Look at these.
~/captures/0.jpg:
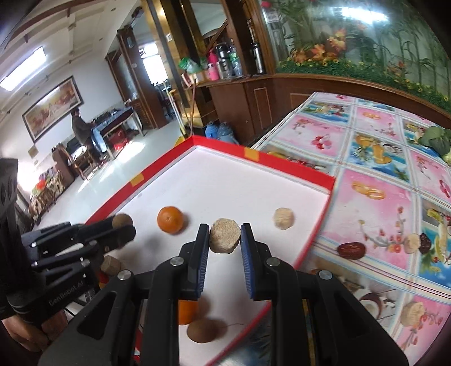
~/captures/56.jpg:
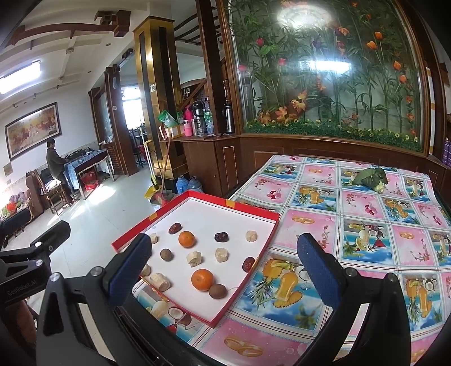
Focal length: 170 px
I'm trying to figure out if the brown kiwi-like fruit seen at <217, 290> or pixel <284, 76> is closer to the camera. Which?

the brown kiwi-like fruit seen at <217, 290>

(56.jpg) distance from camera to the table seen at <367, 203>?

0.365 m

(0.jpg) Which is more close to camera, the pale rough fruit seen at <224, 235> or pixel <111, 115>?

the pale rough fruit seen at <224, 235>

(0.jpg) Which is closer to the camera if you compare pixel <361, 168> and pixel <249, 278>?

pixel <249, 278>

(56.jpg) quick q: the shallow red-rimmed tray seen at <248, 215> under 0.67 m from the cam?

yes

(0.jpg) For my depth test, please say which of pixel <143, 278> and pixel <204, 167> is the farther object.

pixel <204, 167>

